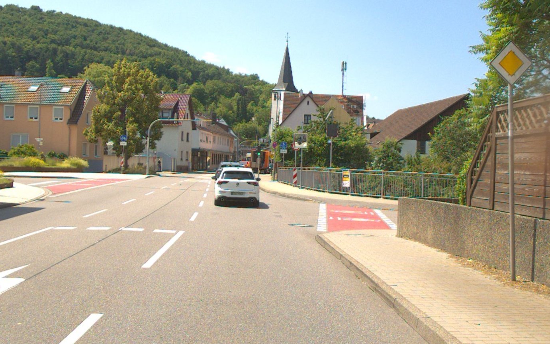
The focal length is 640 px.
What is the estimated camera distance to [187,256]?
11.0 metres

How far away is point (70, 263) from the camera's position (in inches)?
378

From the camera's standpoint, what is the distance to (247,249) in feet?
40.2

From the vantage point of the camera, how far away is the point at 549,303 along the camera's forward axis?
698 centimetres

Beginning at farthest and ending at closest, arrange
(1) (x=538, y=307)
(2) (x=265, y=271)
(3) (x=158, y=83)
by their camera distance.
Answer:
(3) (x=158, y=83) > (2) (x=265, y=271) > (1) (x=538, y=307)

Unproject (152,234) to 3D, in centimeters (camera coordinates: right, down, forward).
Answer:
(-264, 128, 1387)

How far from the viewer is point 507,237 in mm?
9171

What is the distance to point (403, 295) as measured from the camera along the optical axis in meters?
7.39

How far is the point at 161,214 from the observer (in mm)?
19466

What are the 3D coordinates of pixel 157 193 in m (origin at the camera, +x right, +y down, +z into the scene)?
(-5.70, 1.02, 31.18)

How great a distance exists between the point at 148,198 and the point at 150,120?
126 ft

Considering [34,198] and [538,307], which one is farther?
[34,198]

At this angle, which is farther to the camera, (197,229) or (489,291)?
(197,229)

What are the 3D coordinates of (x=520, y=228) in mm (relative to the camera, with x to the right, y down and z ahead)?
(3350, 729, 8766)

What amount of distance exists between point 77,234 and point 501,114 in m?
8.68

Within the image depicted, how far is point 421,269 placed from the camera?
9320 mm

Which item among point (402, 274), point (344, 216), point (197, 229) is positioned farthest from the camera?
point (344, 216)

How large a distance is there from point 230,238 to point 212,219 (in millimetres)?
5178

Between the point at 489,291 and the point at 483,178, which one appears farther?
the point at 483,178

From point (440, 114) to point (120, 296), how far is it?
67.3 metres

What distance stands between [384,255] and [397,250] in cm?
75

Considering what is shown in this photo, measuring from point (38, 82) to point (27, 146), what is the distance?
10483mm

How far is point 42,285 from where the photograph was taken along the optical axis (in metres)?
7.98
